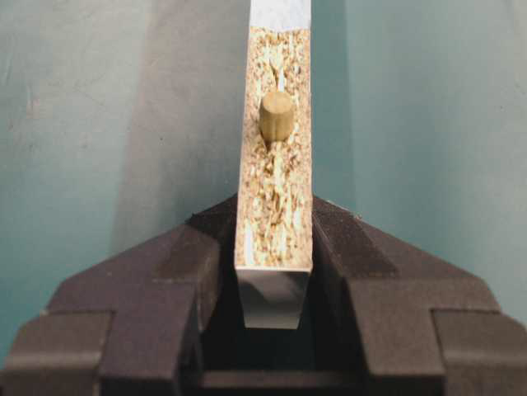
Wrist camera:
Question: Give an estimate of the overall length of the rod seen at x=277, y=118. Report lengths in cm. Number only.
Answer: 1.2

